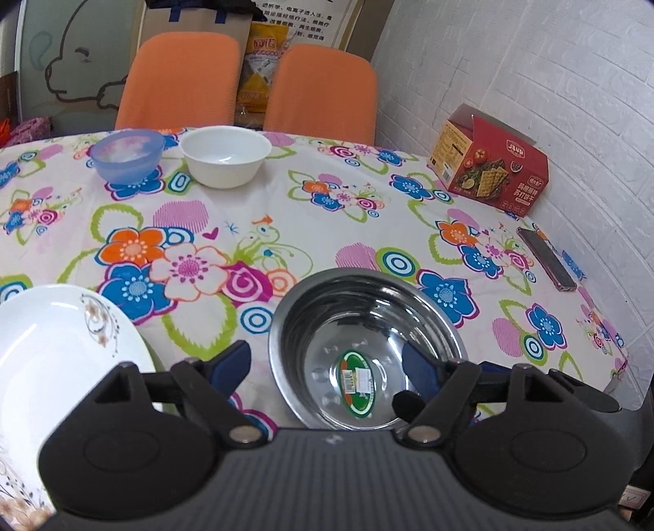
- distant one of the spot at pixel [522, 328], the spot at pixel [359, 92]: The spot at pixel [359, 92]
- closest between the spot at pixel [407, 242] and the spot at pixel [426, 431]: The spot at pixel [426, 431]
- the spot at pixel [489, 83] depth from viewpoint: 64.7 cm
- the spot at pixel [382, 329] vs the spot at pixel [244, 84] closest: The spot at pixel [382, 329]
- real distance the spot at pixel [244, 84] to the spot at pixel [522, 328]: 122.8 cm
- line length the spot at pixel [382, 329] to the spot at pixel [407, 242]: 15.8 cm
